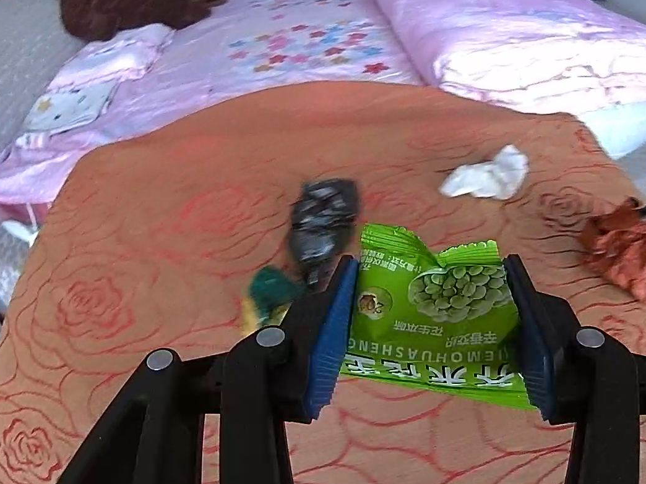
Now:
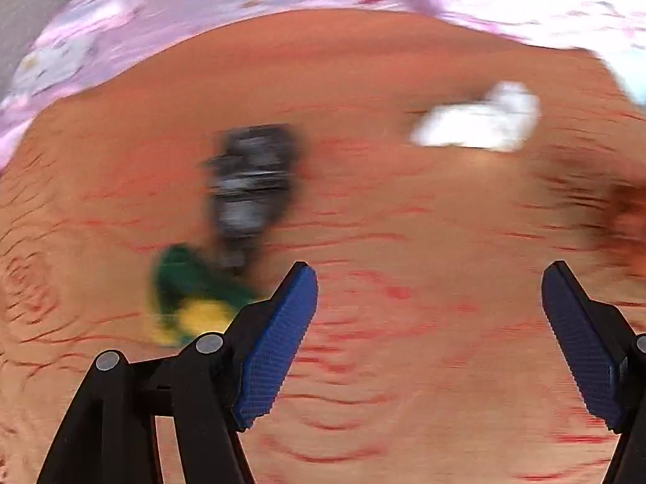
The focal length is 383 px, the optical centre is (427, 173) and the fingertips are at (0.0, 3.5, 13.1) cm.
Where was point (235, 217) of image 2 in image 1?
[320, 248]
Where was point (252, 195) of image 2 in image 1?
[330, 230]
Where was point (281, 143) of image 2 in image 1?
[347, 192]
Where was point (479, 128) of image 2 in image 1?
[488, 182]
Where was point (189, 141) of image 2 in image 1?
[245, 190]
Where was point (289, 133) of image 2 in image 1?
[354, 185]
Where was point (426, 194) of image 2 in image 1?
[452, 231]
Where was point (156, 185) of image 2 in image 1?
[225, 224]
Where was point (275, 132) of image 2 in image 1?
[341, 184]
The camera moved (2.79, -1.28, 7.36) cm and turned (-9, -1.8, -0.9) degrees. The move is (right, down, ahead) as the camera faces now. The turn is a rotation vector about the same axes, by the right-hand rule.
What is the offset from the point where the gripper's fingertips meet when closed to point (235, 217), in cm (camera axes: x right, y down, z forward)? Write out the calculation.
Match in image 1: (320, 248)
Lens distortion: too large to triangulate
Depth ~ 16.4 cm
Right of the camera ~ -9.1 cm
Down from the camera ~ 2.1 cm
Offset = (right, down, depth) - fingertips = (-9.1, 2.1, 16.4) - (0.0, 3.5, 13.1) = (-9.1, -1.4, 3.3) cm
Would closing now pinch that exact spot? no
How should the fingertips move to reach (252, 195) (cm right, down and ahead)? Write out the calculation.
Match in image 1: (330, 230)
Lens distortion: too large to triangulate
Depth ~ 16.6 cm
Right of the camera ~ -8.2 cm
Down from the camera ~ 1.0 cm
Offset = (right, down, depth) - fingertips = (-8.2, 1.0, 16.6) - (0.0, 3.5, 13.1) = (-8.2, -2.5, 3.5) cm
Would closing now pinch that exact spot? no
